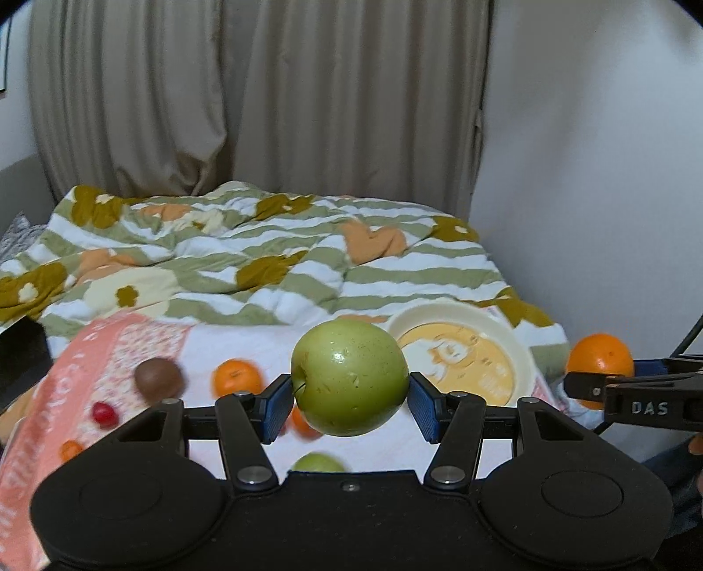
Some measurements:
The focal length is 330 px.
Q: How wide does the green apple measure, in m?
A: 0.049 meters
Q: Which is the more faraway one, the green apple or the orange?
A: The orange
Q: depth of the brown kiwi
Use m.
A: 0.307 meters
